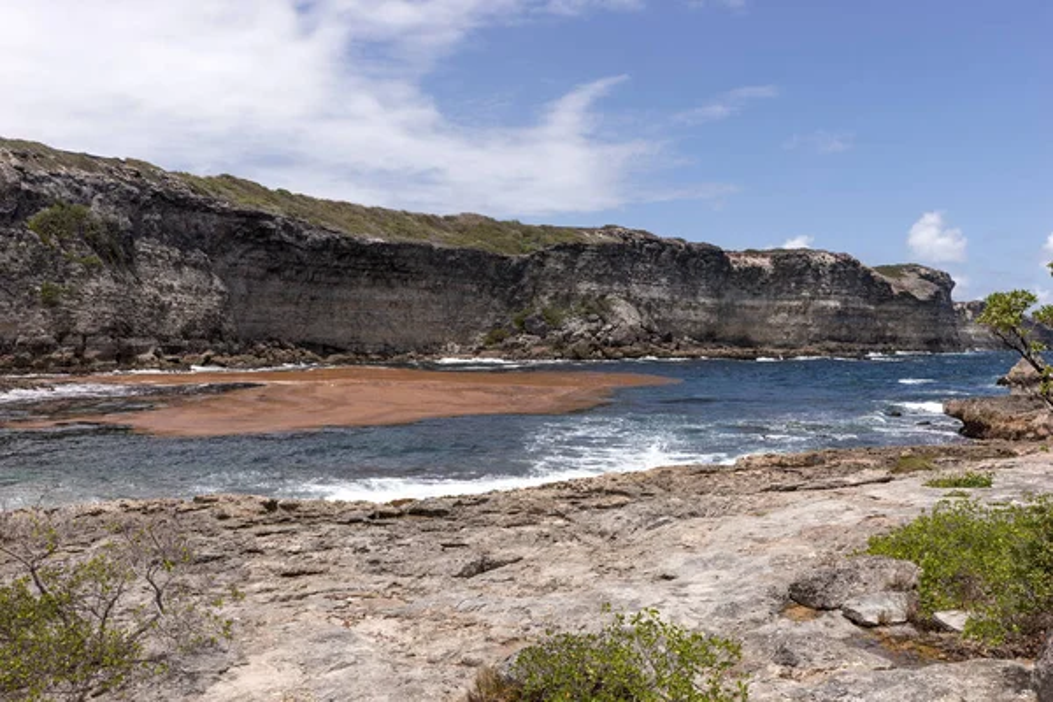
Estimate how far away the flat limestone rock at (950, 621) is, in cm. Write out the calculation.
Endpoints: (932, 615), (968, 618)
Actual span ≈ 39.6 cm
Span in the image = √((968 - 932)² + (618 - 615)²) = 36 px
Focal length ≈ 690 px
Depth = focal length × actual span / span in the image = 690 × 39.6 / 36 = 759.0 cm
